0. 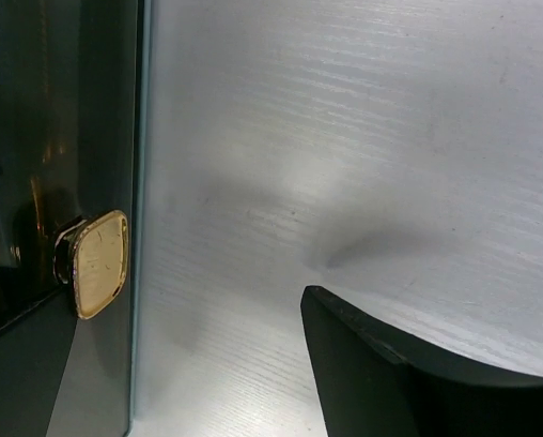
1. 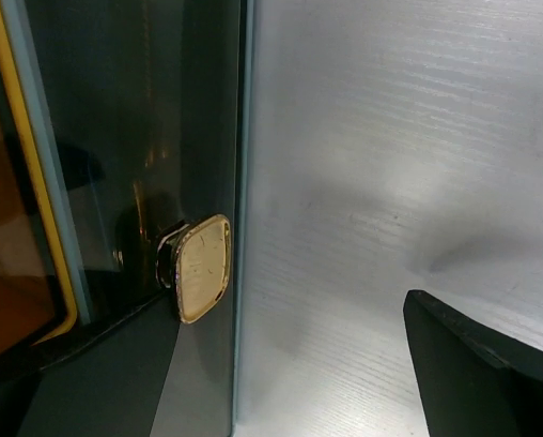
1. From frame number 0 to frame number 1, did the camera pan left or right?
left
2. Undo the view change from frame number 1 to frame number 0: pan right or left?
left
